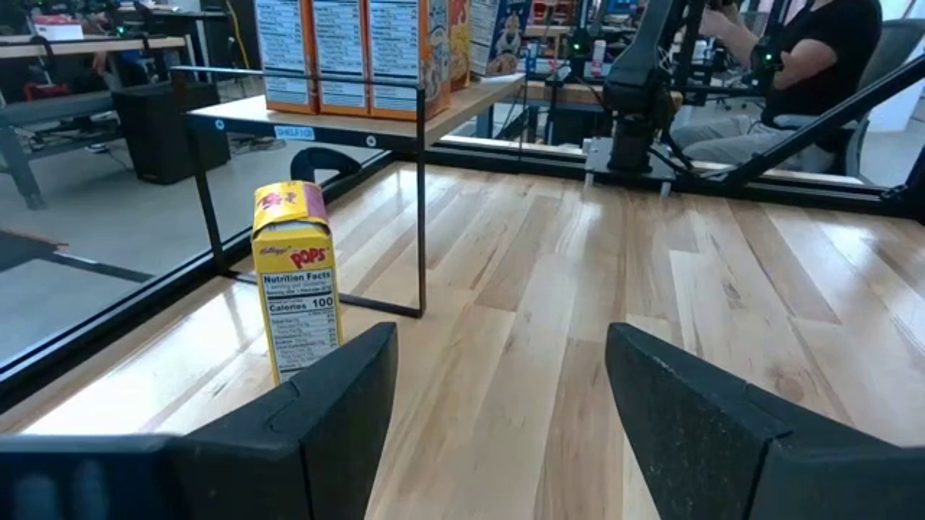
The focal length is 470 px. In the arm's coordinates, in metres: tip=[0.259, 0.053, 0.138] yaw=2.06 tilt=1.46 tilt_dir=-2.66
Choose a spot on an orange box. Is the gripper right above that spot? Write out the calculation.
Orange box: at (409, 22)
Spot straight below the gripper: below the picture
Error right in the picture ≈ -0.049 m
Error up in the picture ≈ 0.269 m
Picture right, in the arm's axes = (cos(yaw), sin(yaw)) = (cos(2.06), sin(2.06)) = (-0.470, 0.883)
Picture up, in the arm's axes = (-sin(yaw), cos(yaw)) = (-0.883, -0.470)
Move = error right × picture right + error up × picture up = -0.049 × (-0.470, 0.883) + 0.269 × (-0.883, -0.470) = (-0.214, -0.170) m
New position = tip + move = (0.259, 0.053) + (-0.214, -0.170) = (0.045, -0.117) m
Distance to move = √((-0.214)² + (-0.170)²) = 0.273 m
Lined up (within 0.02 m)? 0.273 ≥ 0.02, so no
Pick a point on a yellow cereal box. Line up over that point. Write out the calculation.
Yellow cereal box: at (294, 246)
Spot straight below the gripper: below the picture
Error right in the picture ≈ -0.098 m
Error up in the picture ≈ 0.130 m
Picture right, in the arm's axes = (cos(yaw), sin(yaw)) = (cos(2.06), sin(2.06)) = (-0.470, 0.883)
Picture up, in the arm's axes = (-sin(yaw), cos(yaw)) = (-0.883, -0.470)
Move = error right × picture right + error up × picture up = -0.098 × (-0.470, 0.883) + 0.130 × (-0.883, -0.470) = (-0.069, -0.148) m
New position = tip + move = (0.259, 0.053) + (-0.069, -0.148) = (0.190, -0.095) m
Distance to move = √((-0.069)² + (-0.148)²) = 0.163 m
Already lined up (within 0.02 m)? 0.163 ≥ 0.02, so no
